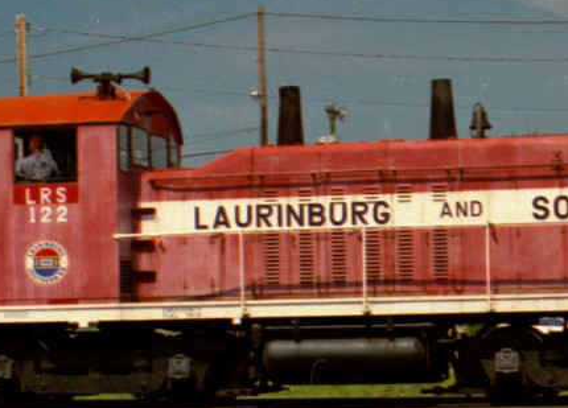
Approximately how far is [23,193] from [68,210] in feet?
1.93

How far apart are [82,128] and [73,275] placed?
5.72 ft

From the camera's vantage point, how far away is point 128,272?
12.9m

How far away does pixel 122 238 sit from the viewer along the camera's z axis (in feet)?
41.9

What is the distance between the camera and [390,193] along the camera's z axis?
12768 mm

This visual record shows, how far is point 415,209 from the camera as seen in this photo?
12.7 meters

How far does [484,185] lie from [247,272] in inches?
120

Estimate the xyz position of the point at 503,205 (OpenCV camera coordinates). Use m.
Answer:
(2.62, 0.02, 12.51)

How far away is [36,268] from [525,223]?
5.85 m

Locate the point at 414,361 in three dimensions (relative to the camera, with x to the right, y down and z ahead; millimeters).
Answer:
(1503, 1817, 12101)

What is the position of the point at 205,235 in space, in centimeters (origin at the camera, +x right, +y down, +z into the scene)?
(-95, 39, 1294)

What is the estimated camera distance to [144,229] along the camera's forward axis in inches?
514

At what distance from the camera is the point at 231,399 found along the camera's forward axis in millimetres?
13073

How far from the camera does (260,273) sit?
12.9 m

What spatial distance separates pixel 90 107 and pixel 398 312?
438cm

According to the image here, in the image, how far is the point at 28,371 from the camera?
504 inches

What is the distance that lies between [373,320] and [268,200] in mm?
1945

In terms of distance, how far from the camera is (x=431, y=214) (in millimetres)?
12645
